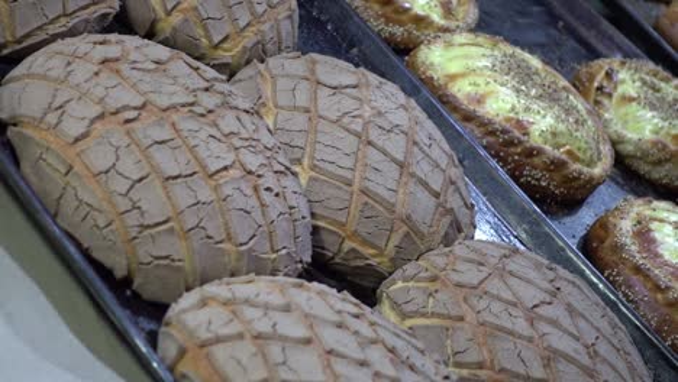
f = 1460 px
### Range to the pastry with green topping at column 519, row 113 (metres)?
0.880 metres.

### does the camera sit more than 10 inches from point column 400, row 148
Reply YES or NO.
YES.

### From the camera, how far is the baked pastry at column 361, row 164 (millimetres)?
673 millimetres.

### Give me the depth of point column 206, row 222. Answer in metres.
0.611 metres.

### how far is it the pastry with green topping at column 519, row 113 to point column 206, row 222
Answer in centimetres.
32.1 centimetres.

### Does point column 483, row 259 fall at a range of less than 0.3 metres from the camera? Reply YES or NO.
NO.

